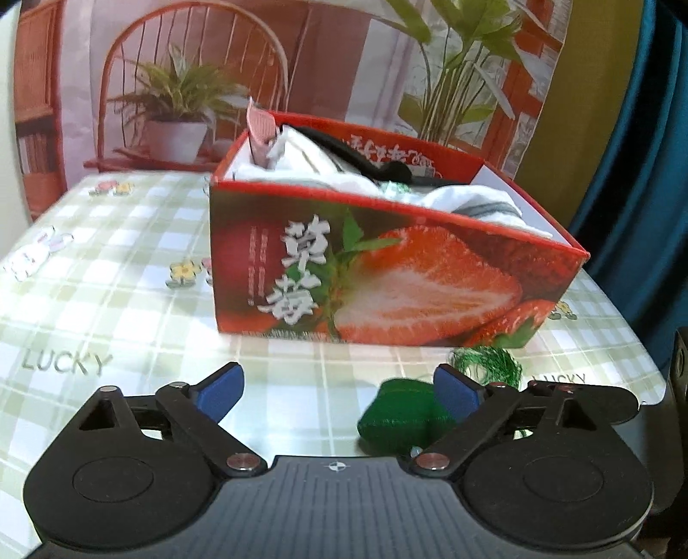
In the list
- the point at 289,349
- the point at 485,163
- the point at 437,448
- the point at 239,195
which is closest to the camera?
the point at 437,448

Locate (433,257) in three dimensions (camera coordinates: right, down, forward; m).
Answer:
(0.062, -0.017, 0.202)

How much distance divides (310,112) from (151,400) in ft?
1.801

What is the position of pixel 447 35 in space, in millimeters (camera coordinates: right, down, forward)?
(193, -438, 415)

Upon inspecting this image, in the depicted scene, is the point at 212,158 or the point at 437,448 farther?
the point at 212,158

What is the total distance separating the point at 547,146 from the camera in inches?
21.62

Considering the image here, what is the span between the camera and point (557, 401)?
74 mm

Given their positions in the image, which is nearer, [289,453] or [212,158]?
[289,453]

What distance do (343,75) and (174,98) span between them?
0.313 meters

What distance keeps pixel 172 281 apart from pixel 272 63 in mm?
419

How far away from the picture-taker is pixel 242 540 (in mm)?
37

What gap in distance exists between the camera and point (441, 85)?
481mm

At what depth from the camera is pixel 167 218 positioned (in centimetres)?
34.3

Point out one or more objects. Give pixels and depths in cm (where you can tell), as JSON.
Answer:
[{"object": "teal curtain", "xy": [645, 151]}, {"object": "box", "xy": [387, 275], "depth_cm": 21.0}, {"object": "pouch", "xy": [400, 419]}]

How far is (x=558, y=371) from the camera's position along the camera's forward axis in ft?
0.887

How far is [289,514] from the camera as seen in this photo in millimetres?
44

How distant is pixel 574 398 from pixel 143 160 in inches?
28.26

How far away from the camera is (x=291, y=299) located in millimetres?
218
